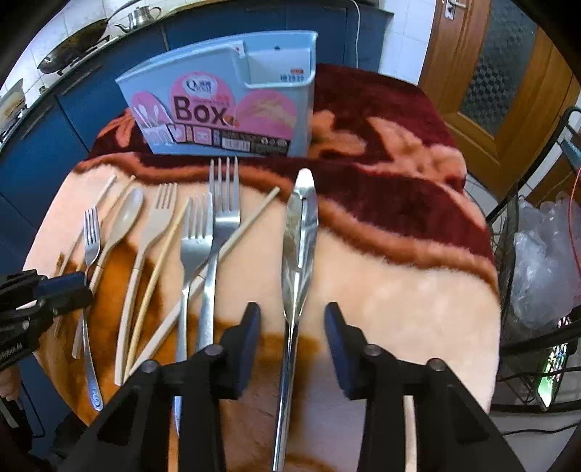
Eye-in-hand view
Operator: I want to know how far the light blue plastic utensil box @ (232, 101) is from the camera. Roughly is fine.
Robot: Approx. 5 in
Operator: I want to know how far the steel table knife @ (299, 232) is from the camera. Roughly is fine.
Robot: Approx. 5 in
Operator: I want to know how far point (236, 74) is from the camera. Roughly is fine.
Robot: Approx. 5 in
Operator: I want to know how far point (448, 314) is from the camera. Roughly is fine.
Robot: Approx. 5 in
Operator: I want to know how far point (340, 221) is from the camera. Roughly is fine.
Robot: Approx. 6 in
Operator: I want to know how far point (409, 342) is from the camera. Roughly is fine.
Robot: Approx. 5 in
